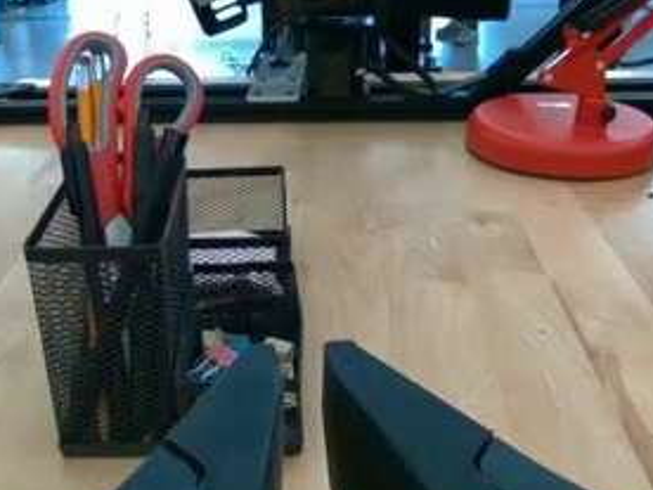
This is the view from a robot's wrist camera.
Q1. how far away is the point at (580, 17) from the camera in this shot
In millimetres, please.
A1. The point at (580, 17) sits about 650 mm away.

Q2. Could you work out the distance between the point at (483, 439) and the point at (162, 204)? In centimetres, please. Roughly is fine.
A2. The distance is about 26 cm.

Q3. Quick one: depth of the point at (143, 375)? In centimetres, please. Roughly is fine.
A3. Around 31 cm.

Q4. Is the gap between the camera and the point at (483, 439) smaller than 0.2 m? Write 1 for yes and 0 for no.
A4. 1

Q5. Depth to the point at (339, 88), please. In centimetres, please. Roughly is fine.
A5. It's 72 cm away.

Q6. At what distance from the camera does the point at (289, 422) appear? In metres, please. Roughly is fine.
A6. I'd say 0.33 m.

